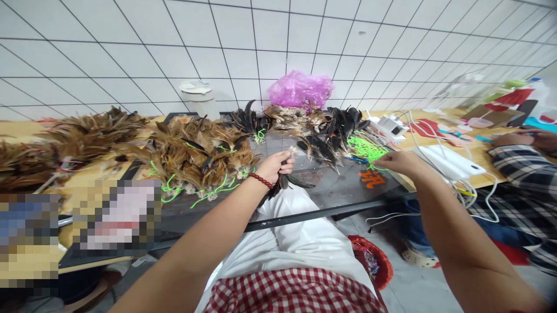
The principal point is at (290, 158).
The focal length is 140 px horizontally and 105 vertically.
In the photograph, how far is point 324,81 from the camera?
20.99 inches

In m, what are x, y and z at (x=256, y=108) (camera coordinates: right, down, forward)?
(-0.150, -0.294, 0.612)

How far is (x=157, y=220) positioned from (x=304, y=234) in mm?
364

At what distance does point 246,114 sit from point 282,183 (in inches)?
13.69

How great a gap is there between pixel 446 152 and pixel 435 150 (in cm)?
3.5

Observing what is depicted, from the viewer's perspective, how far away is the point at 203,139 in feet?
1.27

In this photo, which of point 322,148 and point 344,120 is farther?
point 344,120

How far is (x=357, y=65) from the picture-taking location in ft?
1.74

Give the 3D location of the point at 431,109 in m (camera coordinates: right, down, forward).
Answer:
(0.867, -0.395, 0.844)

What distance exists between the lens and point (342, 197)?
114.6 centimetres

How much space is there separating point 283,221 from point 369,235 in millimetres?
1067

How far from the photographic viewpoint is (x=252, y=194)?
27.2 centimetres

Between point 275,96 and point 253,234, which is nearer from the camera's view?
point 253,234

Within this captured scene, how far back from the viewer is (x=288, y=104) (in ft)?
1.66

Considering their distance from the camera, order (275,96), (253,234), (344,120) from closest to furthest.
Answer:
1. (253,234)
2. (275,96)
3. (344,120)

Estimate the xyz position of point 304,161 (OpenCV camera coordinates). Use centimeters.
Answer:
(12.6, 4.1, 117.3)

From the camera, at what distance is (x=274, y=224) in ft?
0.91

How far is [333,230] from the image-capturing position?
1.325 feet

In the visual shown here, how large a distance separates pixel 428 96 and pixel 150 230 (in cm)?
132.9

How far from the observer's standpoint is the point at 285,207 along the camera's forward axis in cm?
43.2

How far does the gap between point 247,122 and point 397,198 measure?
531mm

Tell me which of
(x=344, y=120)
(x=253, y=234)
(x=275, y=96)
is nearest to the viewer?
(x=253, y=234)
